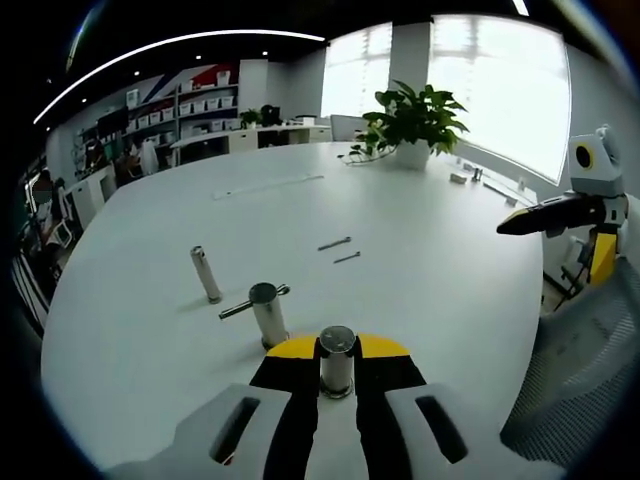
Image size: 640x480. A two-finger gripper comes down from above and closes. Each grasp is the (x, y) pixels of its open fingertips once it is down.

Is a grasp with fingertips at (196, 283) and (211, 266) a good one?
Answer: Yes

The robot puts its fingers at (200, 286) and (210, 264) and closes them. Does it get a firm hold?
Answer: Yes

